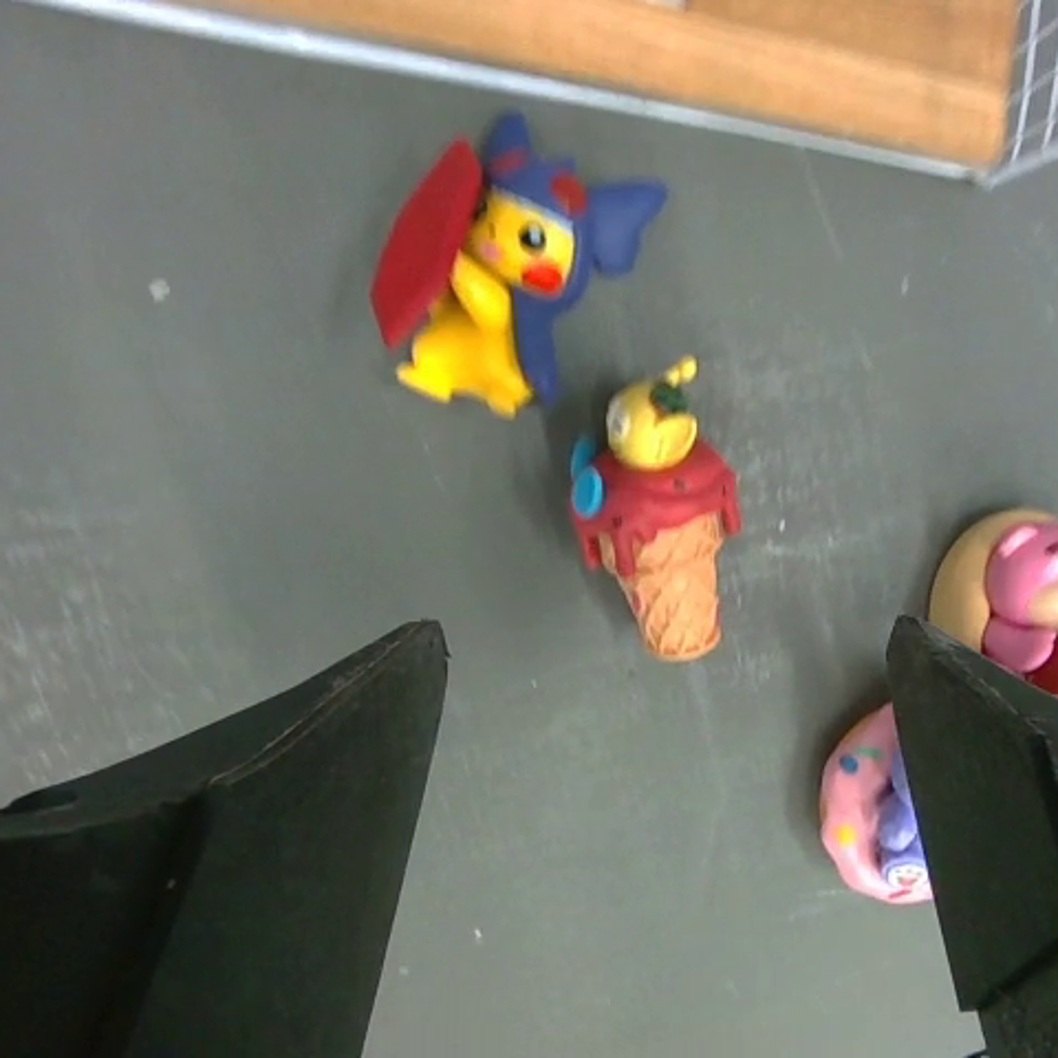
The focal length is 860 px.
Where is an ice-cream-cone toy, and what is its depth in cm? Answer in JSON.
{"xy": [653, 497], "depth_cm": 20.1}
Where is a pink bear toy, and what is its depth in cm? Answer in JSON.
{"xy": [1050, 578], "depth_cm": 23.4}
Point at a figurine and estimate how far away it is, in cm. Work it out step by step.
Pixel: (497, 243)
Endpoints: (437, 400), (555, 159)
Size in pixels = √((555 − 437)² + (400 − 159)²) = 268 px
Real size ≈ 6.2 cm
Depth = focal length × real size / size in pixels = 860 × 6.2 / 268 = 19.9 cm
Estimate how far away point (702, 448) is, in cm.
21.2
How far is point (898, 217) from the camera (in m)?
0.249
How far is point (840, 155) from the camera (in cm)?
24.2
